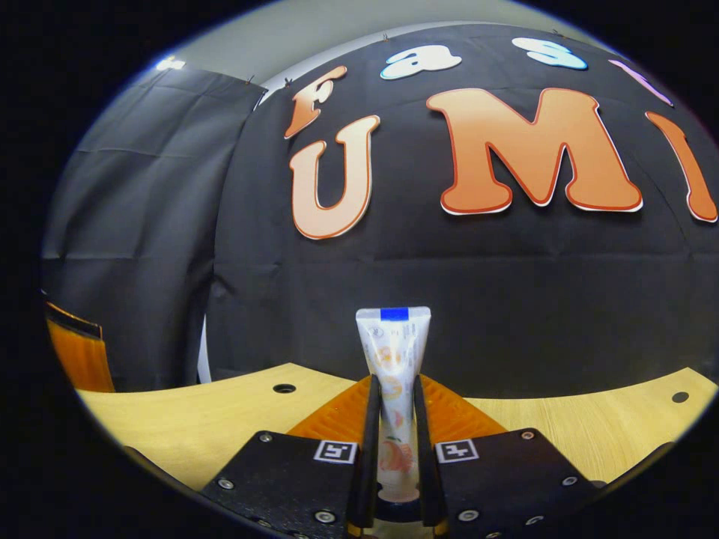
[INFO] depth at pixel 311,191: 23 in
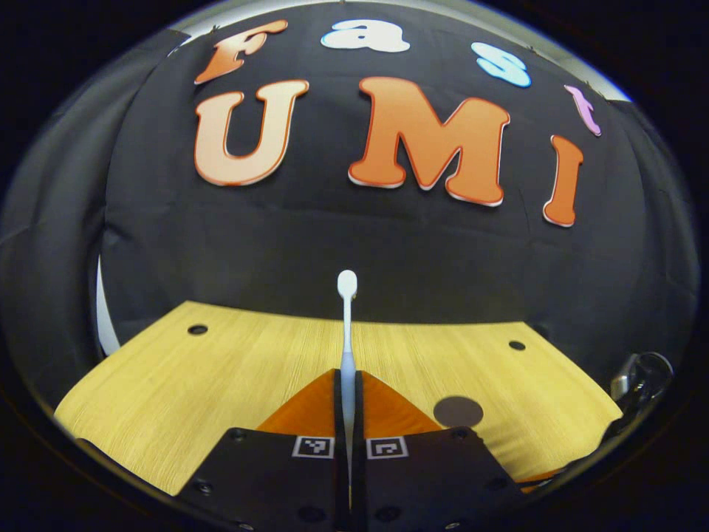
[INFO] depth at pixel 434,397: 14 in
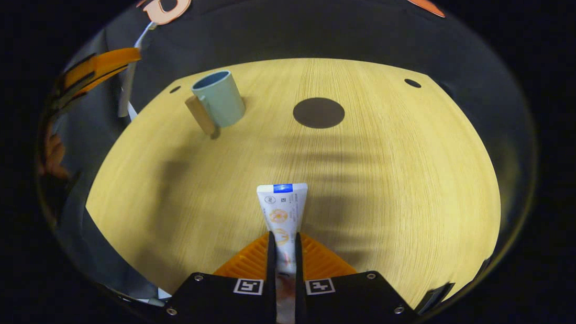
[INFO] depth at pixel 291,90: 13 in
